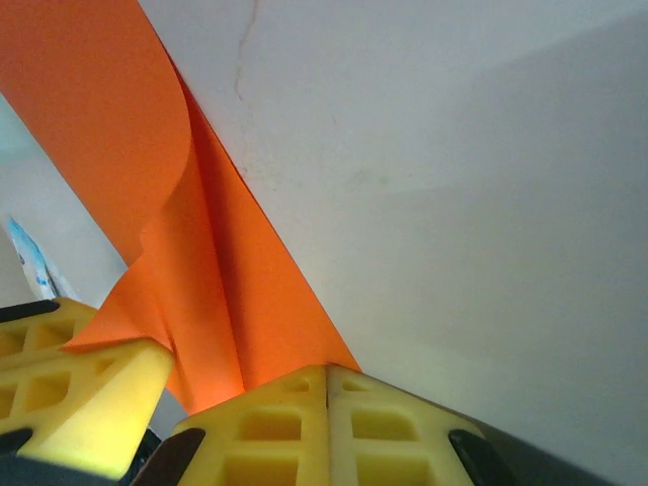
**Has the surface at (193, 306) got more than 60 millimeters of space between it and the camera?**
yes

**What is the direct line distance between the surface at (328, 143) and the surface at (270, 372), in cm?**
8 centimeters

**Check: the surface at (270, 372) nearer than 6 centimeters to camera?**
no

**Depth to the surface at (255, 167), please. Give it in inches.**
3 inches

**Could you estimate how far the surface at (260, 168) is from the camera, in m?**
0.08 meters

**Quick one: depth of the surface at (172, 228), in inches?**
4 inches

